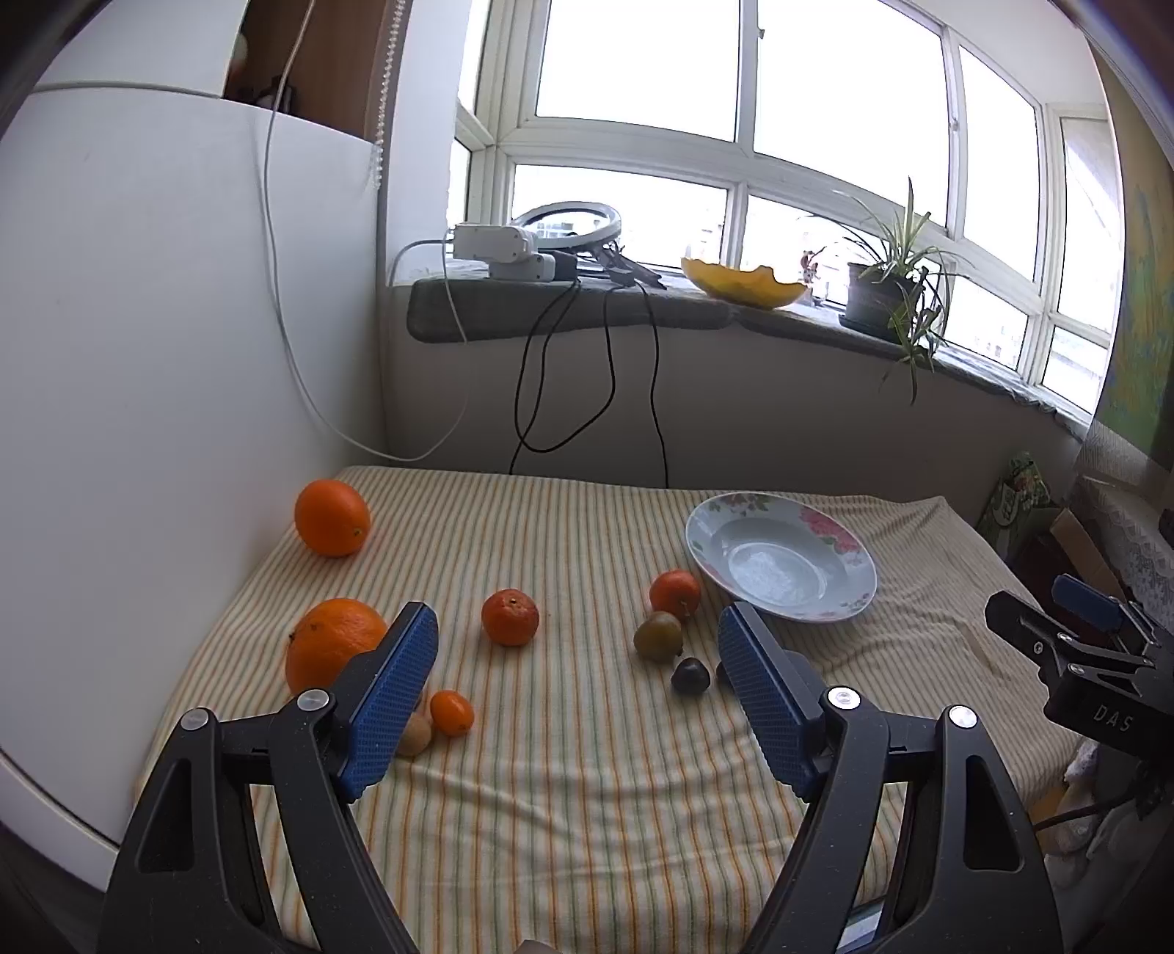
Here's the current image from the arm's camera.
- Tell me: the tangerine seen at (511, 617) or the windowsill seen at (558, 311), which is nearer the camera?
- the tangerine
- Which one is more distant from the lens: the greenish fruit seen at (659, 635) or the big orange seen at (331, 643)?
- the greenish fruit
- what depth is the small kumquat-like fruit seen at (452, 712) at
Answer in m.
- about 0.22 m
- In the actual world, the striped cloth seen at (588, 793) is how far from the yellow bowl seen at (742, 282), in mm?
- about 578 mm
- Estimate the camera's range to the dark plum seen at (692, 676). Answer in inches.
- about 10 in
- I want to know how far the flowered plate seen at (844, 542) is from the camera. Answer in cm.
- about 37 cm
